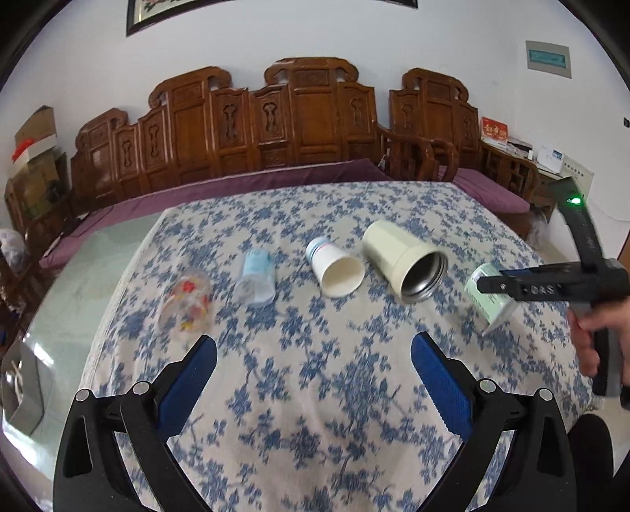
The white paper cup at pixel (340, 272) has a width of 0.06 m.
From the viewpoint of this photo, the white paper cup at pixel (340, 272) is 0.35 m away.
